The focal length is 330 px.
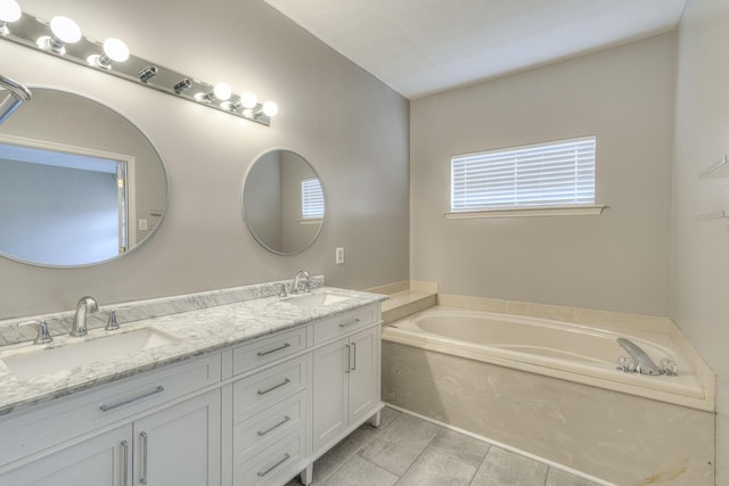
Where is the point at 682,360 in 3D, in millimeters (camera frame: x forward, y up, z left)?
(1842, -664, -1803)

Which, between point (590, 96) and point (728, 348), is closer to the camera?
point (728, 348)

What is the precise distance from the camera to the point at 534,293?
2766mm

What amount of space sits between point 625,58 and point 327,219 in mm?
2466

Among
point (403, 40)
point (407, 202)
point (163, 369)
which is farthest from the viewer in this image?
point (407, 202)

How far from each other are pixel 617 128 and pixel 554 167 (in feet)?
1.55

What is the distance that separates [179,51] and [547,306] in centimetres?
304

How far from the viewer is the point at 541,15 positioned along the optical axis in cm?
206

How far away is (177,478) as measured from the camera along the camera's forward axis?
3.49 ft

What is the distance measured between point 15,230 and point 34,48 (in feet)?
2.17

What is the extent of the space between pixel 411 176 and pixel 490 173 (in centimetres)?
80

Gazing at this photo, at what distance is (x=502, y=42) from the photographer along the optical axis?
236 cm

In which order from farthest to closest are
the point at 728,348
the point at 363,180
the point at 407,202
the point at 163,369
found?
the point at 407,202 > the point at 363,180 > the point at 728,348 > the point at 163,369

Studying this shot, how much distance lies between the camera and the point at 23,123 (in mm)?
1151

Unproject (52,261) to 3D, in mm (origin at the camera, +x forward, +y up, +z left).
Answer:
(1202, -67, 1151)

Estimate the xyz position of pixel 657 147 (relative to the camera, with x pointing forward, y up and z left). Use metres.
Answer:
(2.29, 0.67, -2.06)

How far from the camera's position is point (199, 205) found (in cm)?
166

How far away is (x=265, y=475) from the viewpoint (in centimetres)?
134

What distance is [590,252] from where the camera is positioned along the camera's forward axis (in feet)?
8.30

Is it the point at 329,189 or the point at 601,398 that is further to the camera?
the point at 329,189

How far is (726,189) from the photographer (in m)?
1.25

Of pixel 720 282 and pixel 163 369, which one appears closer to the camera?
pixel 163 369

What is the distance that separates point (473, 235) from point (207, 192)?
2.30m
